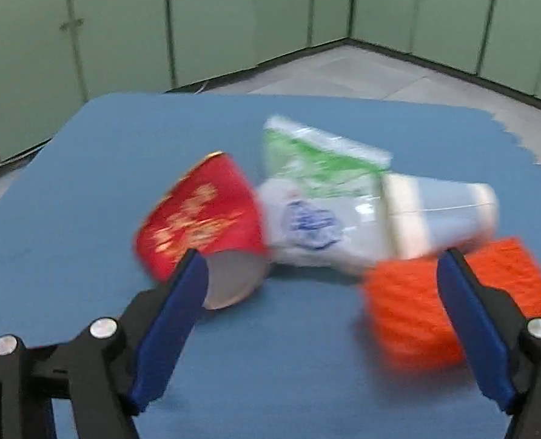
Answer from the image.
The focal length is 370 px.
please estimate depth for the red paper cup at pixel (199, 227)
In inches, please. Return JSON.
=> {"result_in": 9.1}
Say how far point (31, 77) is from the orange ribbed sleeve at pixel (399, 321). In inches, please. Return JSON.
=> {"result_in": 56.5}
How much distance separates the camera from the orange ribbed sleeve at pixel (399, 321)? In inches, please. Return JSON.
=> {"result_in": 6.7}
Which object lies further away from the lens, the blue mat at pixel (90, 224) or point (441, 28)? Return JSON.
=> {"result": "point (441, 28)"}
